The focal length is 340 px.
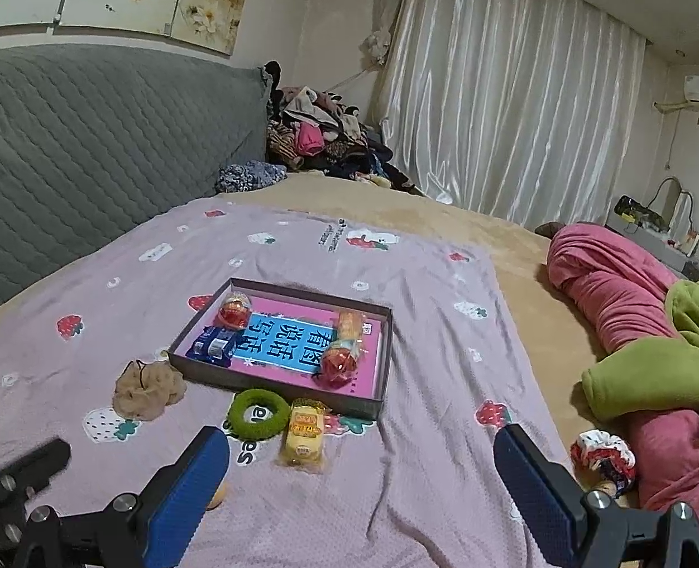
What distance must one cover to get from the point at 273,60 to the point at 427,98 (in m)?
1.167

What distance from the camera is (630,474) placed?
0.300 meters

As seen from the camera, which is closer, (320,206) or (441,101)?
(320,206)

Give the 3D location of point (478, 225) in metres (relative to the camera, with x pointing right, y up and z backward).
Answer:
(0.552, 0.264, -1.408)

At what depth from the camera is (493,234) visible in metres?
1.334

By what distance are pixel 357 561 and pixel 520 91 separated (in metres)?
2.974

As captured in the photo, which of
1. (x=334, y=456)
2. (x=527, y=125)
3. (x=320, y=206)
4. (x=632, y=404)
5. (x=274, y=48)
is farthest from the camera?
(x=527, y=125)

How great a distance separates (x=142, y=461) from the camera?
28.6cm

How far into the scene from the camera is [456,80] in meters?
2.213

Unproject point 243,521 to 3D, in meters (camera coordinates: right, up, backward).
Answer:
(-0.103, -0.215, -0.251)

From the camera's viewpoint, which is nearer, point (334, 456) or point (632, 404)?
point (334, 456)

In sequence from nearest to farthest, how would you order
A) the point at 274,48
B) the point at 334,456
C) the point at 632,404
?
the point at 334,456, the point at 632,404, the point at 274,48

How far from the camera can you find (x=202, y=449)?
0.298 feet

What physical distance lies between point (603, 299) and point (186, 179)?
1.379m

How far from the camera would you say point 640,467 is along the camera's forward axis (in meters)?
0.305

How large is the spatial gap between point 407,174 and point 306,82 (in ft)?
3.712

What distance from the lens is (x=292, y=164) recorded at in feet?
5.926

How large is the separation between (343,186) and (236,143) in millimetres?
556

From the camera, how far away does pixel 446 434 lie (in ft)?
1.276

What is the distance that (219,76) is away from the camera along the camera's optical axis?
4.163 ft

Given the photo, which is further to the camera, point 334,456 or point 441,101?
point 441,101

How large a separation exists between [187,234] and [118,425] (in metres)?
0.593

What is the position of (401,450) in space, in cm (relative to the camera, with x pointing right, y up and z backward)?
(5.9, -19.1, -35.9)
